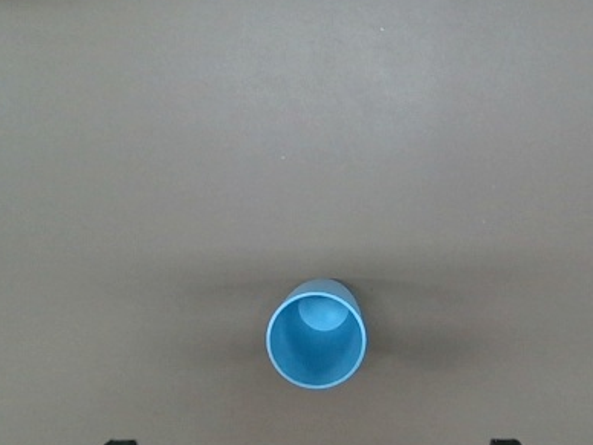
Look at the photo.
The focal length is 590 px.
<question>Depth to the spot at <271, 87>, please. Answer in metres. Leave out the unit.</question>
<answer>0.536</answer>
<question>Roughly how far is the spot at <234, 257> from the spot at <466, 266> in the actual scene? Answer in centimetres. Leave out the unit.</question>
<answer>21.8</answer>
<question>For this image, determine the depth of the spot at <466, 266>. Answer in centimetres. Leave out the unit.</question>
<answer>54.3</answer>
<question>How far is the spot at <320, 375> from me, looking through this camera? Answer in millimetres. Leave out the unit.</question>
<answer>491</answer>
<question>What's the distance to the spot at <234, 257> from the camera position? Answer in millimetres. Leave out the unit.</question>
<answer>563</answer>
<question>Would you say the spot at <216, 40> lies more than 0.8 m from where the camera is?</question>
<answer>No.</answer>
